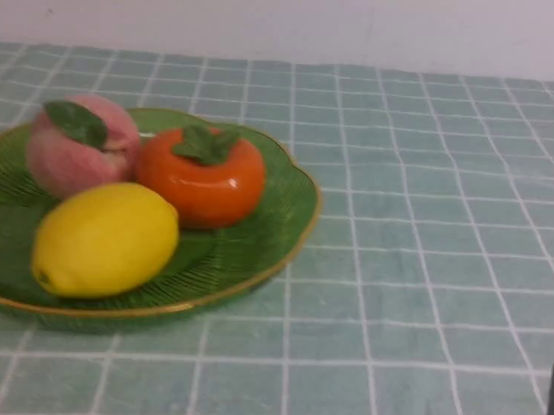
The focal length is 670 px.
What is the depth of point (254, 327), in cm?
40.3
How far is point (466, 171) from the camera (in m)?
0.588
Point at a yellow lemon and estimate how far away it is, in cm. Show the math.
Location: (107, 235)
Edges: (34, 246), (178, 233)
Apparent span = √((178 − 34)² + (246 − 233)²) = 145 px
Physical span ≈ 7.9 cm
Distance from the camera = focal length × physical span ÷ apparent span = 670 × 7.9 ÷ 145 = 36.5 cm
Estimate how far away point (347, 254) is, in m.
0.474
